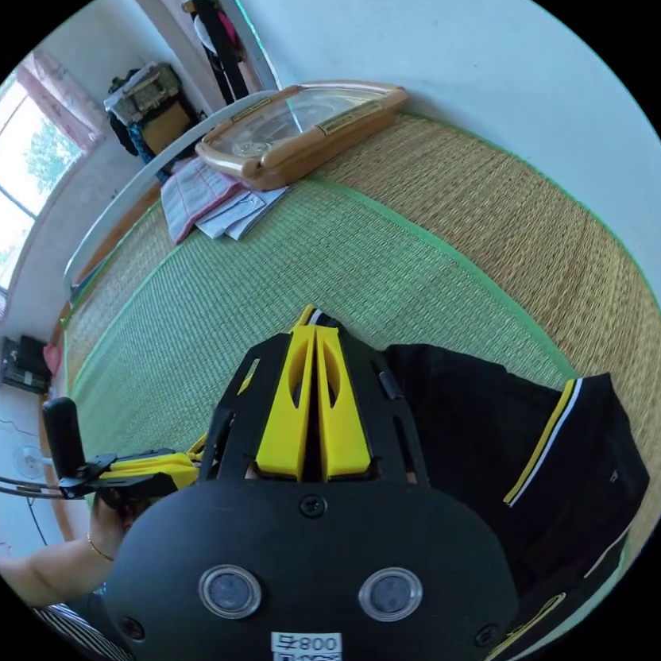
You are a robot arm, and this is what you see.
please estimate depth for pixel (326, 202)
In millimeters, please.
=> 297
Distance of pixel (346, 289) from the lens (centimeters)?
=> 24.4
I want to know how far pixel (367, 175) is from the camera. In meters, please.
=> 0.299
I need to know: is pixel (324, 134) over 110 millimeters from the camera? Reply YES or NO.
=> YES
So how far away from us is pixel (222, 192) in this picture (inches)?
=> 14.3
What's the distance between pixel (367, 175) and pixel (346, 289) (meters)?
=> 0.207
